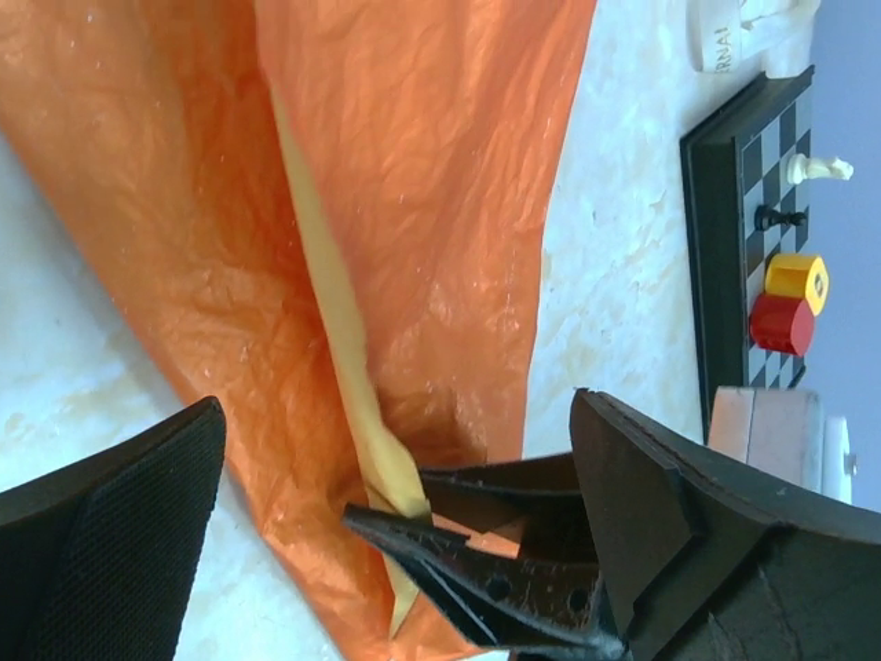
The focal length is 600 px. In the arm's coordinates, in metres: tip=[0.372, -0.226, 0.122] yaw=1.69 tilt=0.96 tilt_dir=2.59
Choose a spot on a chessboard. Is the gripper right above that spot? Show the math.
Chessboard: pixel (737, 150)
Where the gripper would land: (240, 352)
Gap right in the image ≈ 0.364 m
Gap up in the image ≈ 0.098 m
Image right, in the arm's axes = (cos(yaw), sin(yaw)) = (cos(1.69), sin(1.69)) = (-0.119, 0.993)
Image up, in the arm's axes = (-sin(yaw), cos(yaw)) = (-0.993, -0.119)
Move = gap right × image right + gap up × image up = 0.364 × (-0.119, 0.993) + 0.098 × (-0.993, -0.119) = (-0.141, 0.350) m
Target = tip + move = (0.372, -0.226) + (-0.141, 0.350) = (0.231, 0.124) m
Distance to move = √((-0.141)² + 0.350²) = 0.377 m
Lined up (within 0.02 m)? 0.377 ≥ 0.02, so no
